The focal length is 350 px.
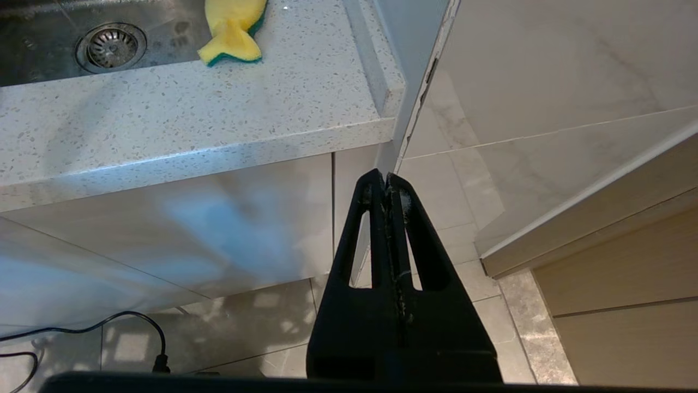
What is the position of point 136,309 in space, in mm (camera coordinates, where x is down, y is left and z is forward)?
(288, 560, 905)

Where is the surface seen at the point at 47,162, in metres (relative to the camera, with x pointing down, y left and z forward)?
(-0.029, 0.241, 0.276)

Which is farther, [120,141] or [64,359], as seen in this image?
[64,359]

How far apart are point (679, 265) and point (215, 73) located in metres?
0.780

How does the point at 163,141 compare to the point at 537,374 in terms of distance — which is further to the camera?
the point at 537,374

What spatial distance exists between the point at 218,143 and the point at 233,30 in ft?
0.348

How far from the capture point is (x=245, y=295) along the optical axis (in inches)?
38.34

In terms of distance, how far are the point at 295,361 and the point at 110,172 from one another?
78.6 centimetres

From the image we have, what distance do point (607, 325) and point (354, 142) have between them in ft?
2.725

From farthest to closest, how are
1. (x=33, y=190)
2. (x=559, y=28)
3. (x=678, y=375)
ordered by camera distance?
1. (x=678, y=375)
2. (x=33, y=190)
3. (x=559, y=28)

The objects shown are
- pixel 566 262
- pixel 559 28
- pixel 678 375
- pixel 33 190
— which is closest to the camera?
pixel 559 28

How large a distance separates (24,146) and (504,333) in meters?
1.049

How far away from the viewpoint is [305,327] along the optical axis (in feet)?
3.142

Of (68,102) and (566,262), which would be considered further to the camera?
(566,262)

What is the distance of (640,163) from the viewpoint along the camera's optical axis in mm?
476

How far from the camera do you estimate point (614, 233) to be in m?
0.649

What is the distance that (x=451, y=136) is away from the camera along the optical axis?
32.0 cm

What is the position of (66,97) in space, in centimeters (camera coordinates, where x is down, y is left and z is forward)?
(-8.7, 24.7, 30.0)

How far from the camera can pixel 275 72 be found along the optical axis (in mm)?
316

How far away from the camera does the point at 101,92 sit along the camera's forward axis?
0.304m

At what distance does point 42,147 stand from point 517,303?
1061 mm

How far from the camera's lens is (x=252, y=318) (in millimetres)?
956

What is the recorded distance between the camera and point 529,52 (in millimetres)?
233
